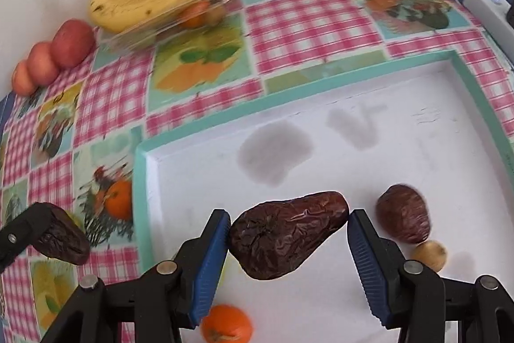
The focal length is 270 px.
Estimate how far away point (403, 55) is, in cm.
22.3
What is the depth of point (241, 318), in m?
0.151
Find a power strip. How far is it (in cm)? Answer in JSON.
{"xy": [485, 4], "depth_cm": 21.5}
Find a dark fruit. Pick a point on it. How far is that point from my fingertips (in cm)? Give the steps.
Where the fingertips would meet: at (288, 221), depth ≈ 12.9 cm
Dark fruit: at (274, 236), depth ≈ 9.9 cm
Ahead = object depth − fingertip depth = 9.9 − 12.9 = -3.0 cm
Right of the fingertips ≈ -0.6 cm
Down from the fingertips ≈ -0.2 cm
Total distance = √(ahead² + right² + down²) = √((-3.0)² + (-0.6)² + (-0.2)²) = 3.1 cm
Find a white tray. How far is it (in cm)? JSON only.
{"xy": [416, 122], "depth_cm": 20.1}
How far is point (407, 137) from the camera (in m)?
0.197
